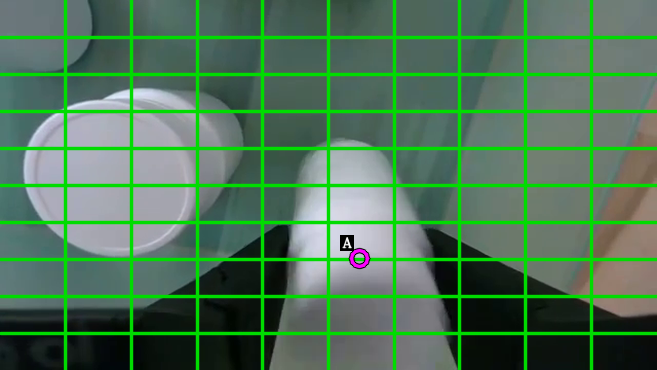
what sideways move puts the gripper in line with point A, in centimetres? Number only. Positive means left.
0.3
